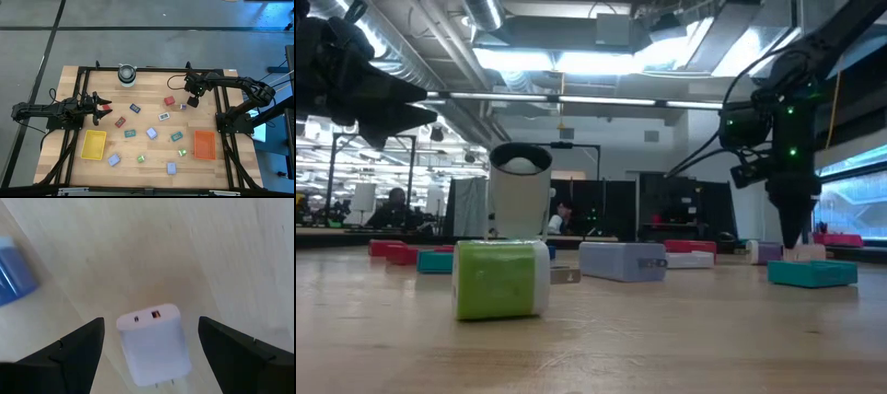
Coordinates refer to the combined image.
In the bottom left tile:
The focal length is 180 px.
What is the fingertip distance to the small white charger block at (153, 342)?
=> roughly 0.4 in
